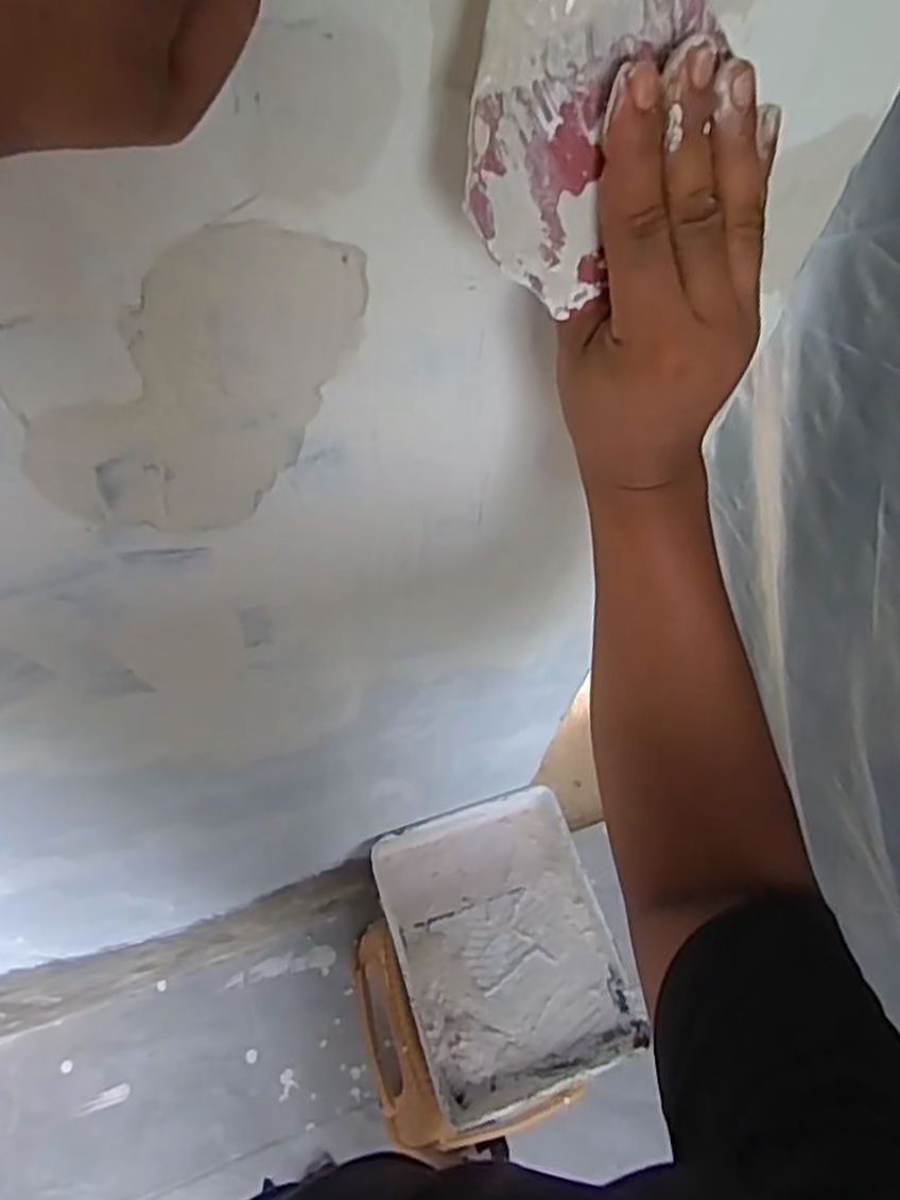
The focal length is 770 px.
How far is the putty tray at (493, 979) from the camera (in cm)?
104.8
